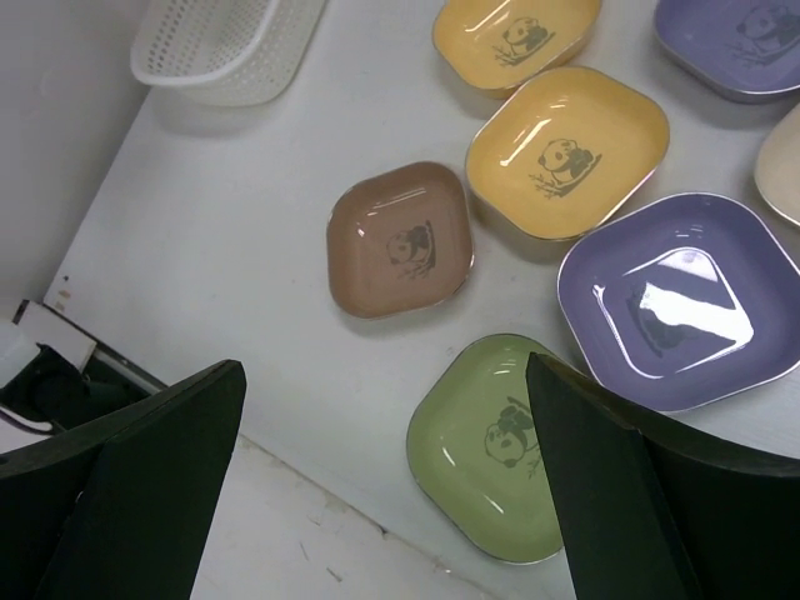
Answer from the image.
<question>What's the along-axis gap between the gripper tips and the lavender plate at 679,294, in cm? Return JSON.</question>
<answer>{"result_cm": 16}</answer>
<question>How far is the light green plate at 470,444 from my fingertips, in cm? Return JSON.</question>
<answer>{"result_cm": 27}</answer>
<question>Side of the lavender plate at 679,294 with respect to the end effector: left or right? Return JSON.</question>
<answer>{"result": "right"}</answer>
